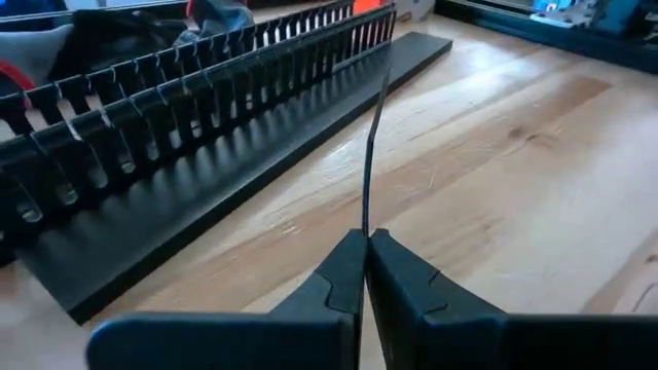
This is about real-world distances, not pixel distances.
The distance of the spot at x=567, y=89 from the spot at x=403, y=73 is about 15.0 cm.
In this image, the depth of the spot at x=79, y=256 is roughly 13.5 cm.
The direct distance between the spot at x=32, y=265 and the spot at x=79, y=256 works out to 1.7 cm.
